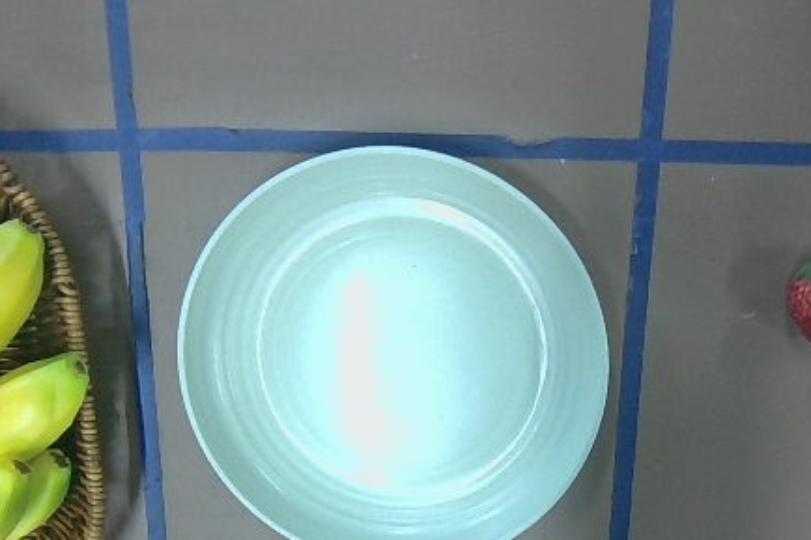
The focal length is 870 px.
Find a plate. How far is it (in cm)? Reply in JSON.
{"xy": [393, 333], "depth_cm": 41.2}
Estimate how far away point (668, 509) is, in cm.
43.6
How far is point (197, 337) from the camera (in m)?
0.403
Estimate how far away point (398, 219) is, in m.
0.396
